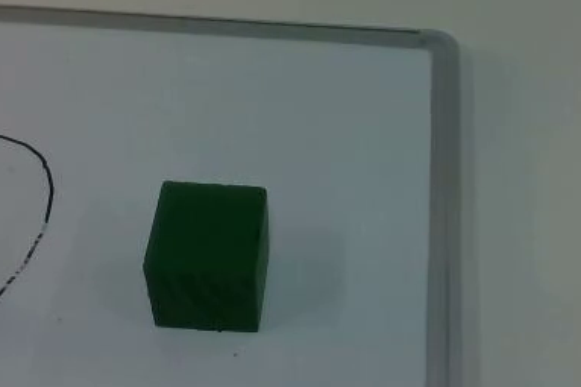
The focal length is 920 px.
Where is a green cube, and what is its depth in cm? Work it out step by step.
Position in the image: (208, 254)
Edges: (201, 330), (211, 185)
Size in the image = √((211 - 201)² + (330 - 185)²) = 145 px
True size ≈ 6.8 cm
Distance from the camera = focal length · true size / size in the image = 920 · 6.8 / 145 = 43.1 cm
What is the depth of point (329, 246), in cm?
46.8
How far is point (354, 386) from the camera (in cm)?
41.7
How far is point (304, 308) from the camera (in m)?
0.44
